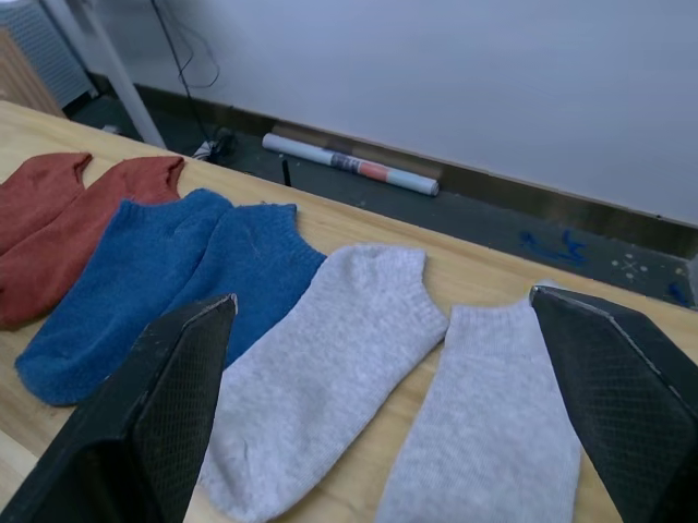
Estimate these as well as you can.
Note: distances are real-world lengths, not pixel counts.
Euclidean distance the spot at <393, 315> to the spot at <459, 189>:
97.8 cm
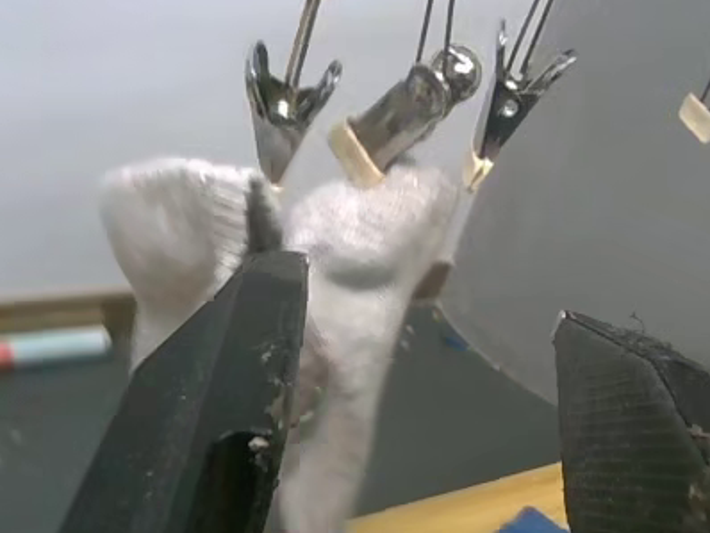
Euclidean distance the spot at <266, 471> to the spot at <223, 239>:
9.7 cm
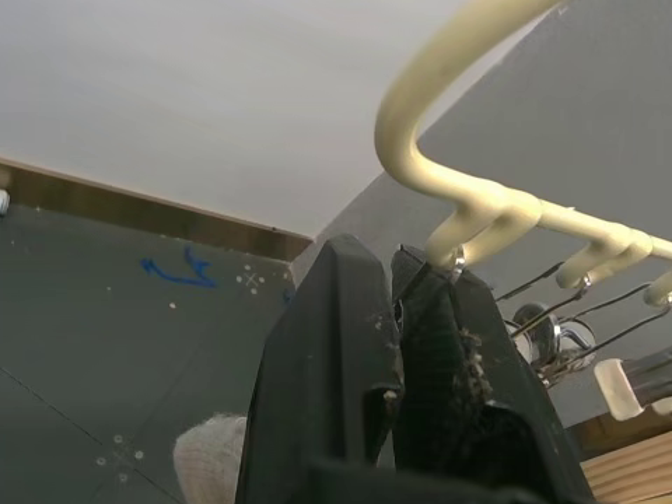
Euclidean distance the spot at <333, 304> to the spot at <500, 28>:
3.9 cm
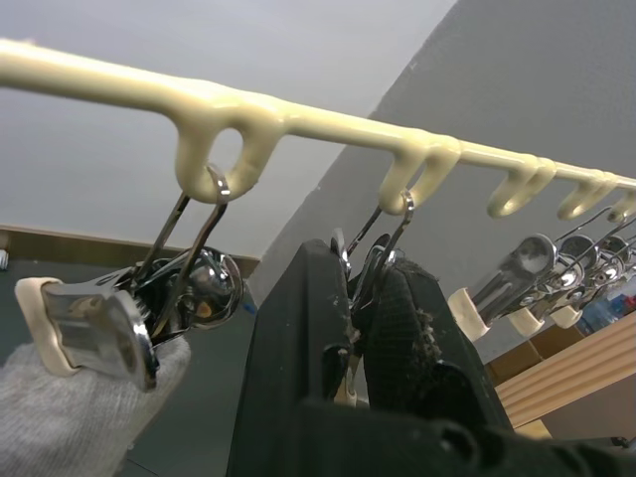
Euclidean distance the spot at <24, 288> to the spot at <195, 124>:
9.4 cm
